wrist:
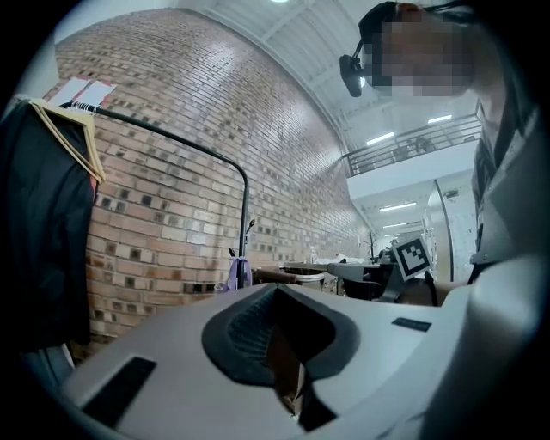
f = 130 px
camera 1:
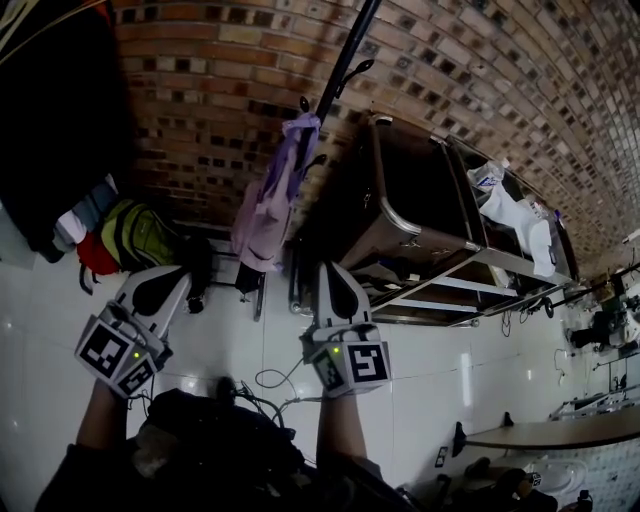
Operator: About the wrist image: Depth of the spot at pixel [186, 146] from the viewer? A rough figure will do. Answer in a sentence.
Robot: The estimated depth of the spot at pixel [186, 146] from the camera is 0.6 metres.
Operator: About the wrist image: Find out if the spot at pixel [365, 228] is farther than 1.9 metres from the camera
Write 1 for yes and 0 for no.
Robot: 1
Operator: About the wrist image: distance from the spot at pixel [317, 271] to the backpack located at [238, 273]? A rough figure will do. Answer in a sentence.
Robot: The distance from the spot at pixel [317, 271] to the backpack located at [238, 273] is 0.5 metres.
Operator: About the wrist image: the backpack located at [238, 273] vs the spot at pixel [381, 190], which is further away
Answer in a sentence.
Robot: Between the backpack located at [238, 273] and the spot at pixel [381, 190], the greater distance from the camera belongs to the spot at pixel [381, 190].
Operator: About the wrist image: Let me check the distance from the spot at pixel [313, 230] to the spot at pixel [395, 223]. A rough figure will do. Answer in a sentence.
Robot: As the crow flies, the spot at pixel [313, 230] to the spot at pixel [395, 223] is 5.7 metres.
